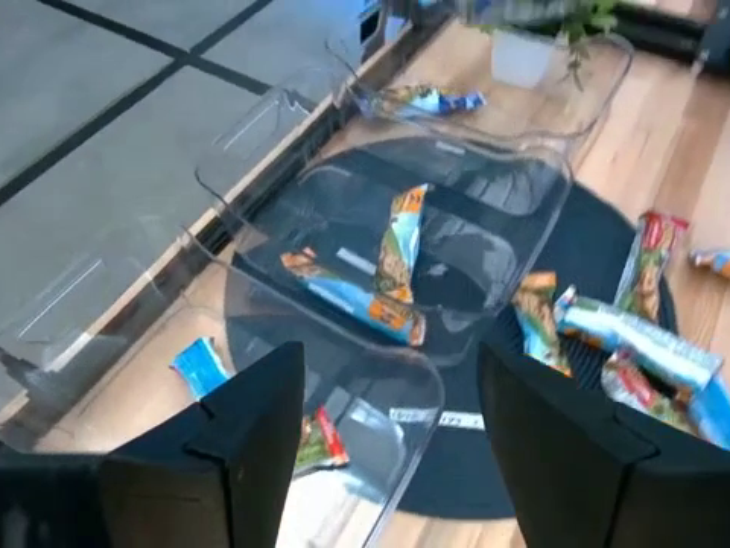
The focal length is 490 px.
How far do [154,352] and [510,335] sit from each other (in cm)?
29.2

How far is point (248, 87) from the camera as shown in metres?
1.964

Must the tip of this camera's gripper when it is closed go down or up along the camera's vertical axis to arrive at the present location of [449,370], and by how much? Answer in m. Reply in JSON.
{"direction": "down", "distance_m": 0.056}

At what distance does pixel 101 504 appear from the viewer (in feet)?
0.114

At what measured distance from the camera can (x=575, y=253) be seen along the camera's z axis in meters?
0.456

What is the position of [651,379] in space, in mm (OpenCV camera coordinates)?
(215, 79, 374)

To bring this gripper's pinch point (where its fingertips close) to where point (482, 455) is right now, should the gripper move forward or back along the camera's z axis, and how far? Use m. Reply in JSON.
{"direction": "forward", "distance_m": 0.243}

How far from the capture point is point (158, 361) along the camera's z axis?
39.2 cm

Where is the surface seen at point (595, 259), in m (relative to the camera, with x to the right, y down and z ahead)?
(0.208, -0.013, 0.452)

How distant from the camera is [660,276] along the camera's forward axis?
0.416 metres

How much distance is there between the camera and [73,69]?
2.042 metres

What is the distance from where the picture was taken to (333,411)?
1.211ft

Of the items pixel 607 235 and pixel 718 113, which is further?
pixel 718 113

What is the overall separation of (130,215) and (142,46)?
3.345 feet

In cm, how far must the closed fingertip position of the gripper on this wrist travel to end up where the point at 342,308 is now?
28.9

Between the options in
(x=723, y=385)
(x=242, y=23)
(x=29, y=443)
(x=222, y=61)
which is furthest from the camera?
(x=242, y=23)

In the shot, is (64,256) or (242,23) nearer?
(64,256)

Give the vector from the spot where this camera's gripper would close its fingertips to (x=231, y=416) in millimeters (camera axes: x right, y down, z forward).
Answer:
(-25, 0, -40)

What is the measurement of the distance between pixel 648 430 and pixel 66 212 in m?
1.847

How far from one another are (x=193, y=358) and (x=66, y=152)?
1.759 metres

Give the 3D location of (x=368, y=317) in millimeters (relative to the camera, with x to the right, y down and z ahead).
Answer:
(3, 34, 389)

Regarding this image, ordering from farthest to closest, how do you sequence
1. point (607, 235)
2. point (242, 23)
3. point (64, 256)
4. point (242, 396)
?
point (242, 23) → point (64, 256) → point (607, 235) → point (242, 396)

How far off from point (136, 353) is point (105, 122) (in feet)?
5.850

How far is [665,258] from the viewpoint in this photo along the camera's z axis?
42.4 cm

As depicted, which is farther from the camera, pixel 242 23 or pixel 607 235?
pixel 242 23

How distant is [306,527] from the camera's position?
0.326 meters

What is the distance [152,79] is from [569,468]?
7.498 ft
